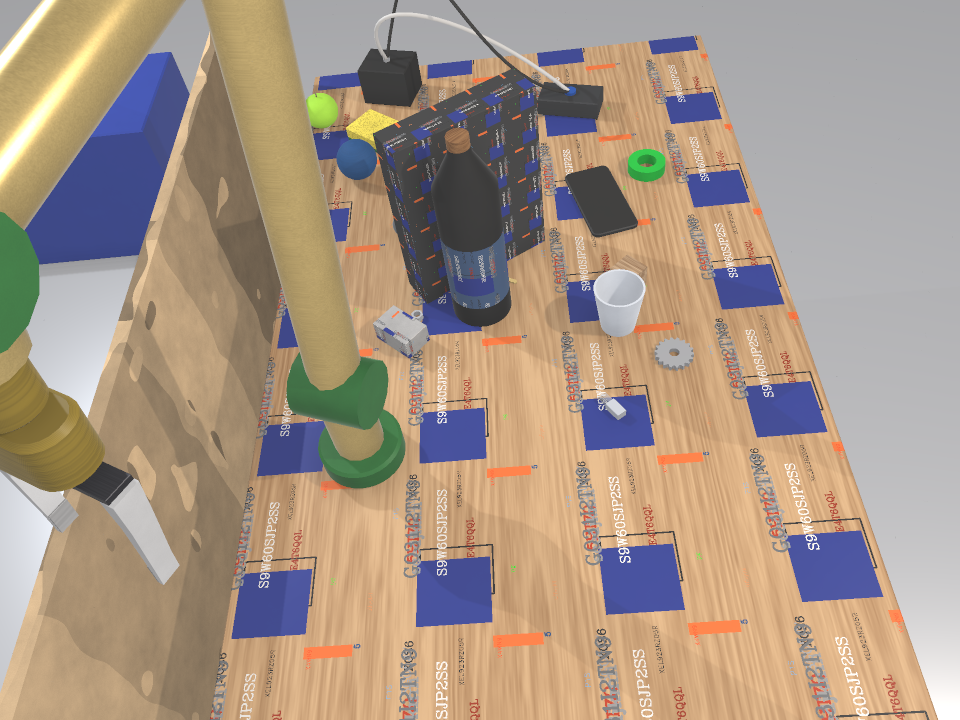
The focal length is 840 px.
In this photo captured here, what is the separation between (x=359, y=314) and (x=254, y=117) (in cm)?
56.9

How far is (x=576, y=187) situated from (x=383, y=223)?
327 mm

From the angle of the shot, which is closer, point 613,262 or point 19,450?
point 19,450

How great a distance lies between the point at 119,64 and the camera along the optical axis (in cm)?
53.0

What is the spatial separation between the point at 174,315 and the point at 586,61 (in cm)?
93.6

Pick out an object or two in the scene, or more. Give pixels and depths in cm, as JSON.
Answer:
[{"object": "phone", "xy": [601, 201], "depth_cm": 136.7}, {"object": "box", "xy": [401, 331], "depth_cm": 120.4}]

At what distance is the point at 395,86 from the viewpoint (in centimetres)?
156.5

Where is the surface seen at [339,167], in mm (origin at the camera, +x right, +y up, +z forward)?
(-243, 333, 1446)

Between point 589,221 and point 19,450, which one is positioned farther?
point 589,221

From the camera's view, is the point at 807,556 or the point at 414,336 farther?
the point at 414,336

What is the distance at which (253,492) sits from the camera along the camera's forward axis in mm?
1104

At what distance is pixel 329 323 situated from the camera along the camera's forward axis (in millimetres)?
897

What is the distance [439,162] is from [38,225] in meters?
1.62

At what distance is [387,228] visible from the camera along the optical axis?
1.39 meters

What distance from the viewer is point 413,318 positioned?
1217 millimetres

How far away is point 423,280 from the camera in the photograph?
123.8 centimetres

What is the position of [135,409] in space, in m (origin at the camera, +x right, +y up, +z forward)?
(-0.428, -0.061, 1.040)

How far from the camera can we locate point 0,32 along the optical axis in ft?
10.61
